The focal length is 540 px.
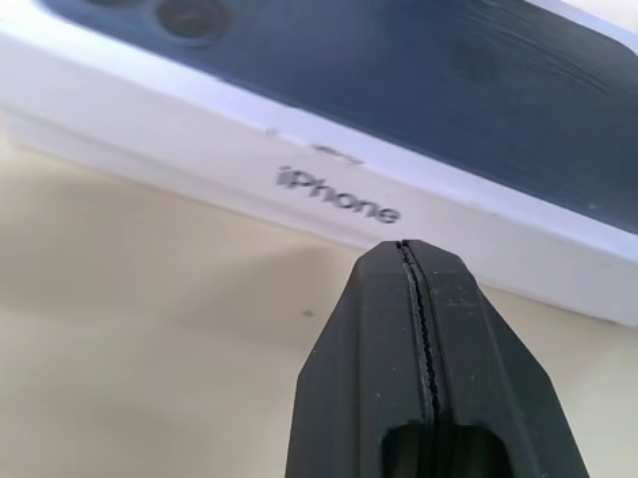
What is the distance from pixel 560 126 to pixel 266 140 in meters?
0.072

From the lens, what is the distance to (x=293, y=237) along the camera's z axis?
0.135 m

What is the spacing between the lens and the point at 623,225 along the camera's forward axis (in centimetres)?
11.6

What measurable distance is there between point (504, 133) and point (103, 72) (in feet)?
0.277

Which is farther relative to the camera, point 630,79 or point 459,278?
point 630,79

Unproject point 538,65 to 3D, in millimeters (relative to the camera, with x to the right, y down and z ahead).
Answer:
(58, -46, 135)

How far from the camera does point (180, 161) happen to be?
0.119m

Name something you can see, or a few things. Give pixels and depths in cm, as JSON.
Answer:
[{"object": "white box", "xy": [81, 152], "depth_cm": 12.6}]

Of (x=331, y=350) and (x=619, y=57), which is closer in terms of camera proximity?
(x=331, y=350)

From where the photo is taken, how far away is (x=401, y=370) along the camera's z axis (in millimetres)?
63

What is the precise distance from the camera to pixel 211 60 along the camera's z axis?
0.106m

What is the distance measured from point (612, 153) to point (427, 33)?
0.180 feet

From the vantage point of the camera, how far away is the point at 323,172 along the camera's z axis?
0.357 feet

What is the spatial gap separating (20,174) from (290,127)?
0.237ft

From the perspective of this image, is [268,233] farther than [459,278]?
Yes

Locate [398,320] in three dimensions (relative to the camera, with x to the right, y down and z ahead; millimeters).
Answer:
(10, 10, 69)

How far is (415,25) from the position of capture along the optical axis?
13.0cm

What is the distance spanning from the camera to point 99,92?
4.19 inches
